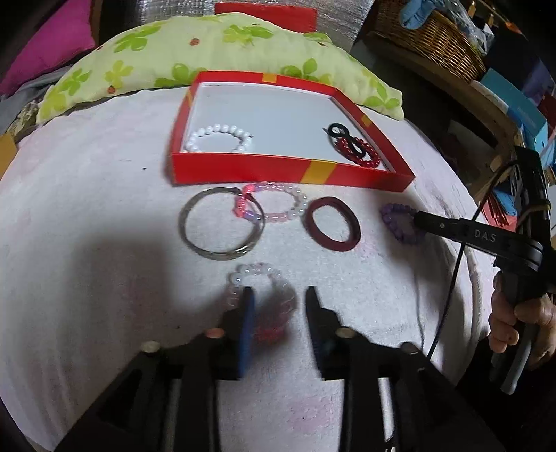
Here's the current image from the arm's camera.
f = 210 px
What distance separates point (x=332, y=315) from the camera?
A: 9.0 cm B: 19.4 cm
A
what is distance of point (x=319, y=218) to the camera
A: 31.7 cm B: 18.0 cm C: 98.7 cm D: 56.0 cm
B
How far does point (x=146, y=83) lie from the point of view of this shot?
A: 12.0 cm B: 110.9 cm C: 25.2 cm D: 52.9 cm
C
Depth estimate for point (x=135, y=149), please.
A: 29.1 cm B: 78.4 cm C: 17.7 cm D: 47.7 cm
C
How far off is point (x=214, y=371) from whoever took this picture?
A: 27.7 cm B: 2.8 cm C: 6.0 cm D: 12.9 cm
C
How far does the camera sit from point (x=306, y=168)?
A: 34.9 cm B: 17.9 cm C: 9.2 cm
B
